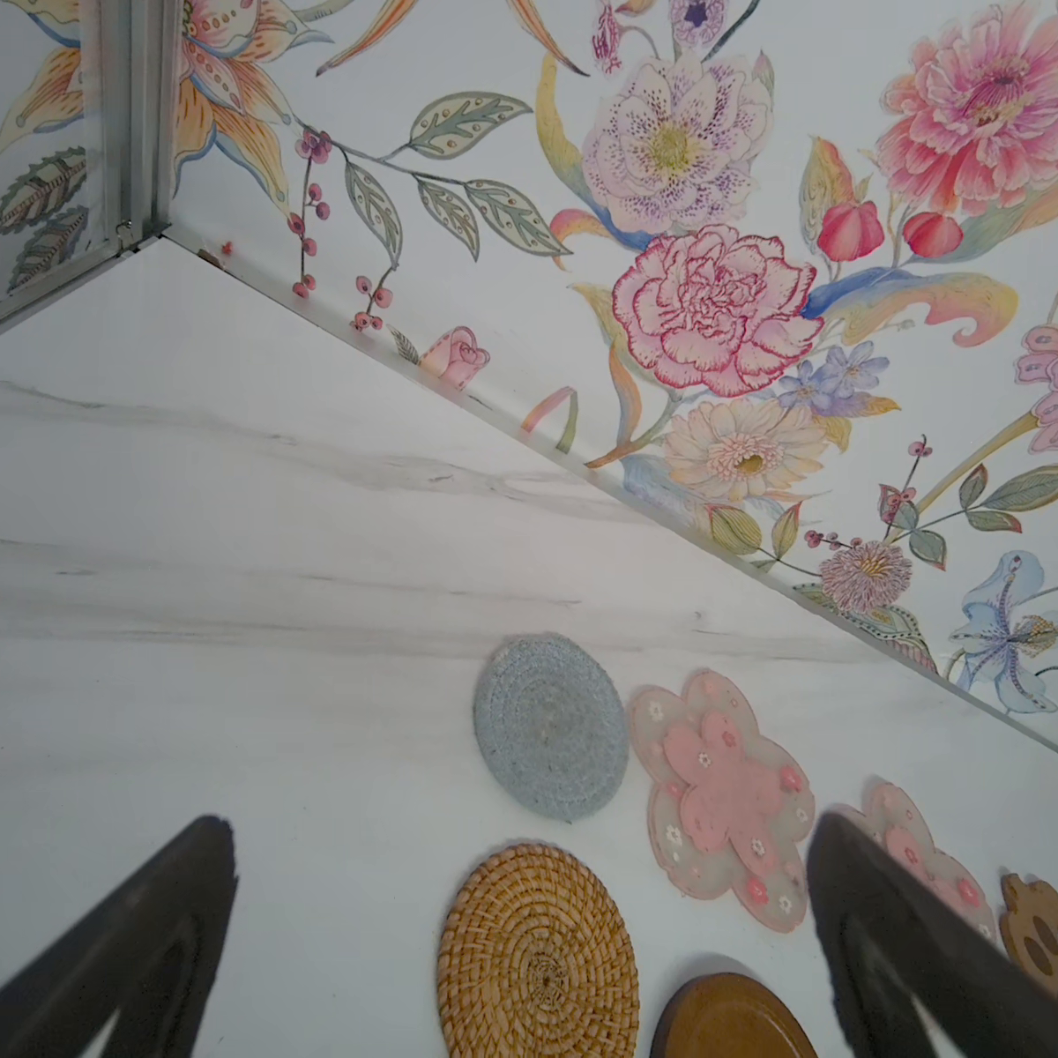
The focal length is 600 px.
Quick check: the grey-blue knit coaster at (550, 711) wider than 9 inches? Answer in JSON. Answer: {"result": false}
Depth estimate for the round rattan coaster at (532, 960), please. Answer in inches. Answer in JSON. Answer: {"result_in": 11.2}
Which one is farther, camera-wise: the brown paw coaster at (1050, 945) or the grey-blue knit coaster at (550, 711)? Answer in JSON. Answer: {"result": "brown paw coaster"}
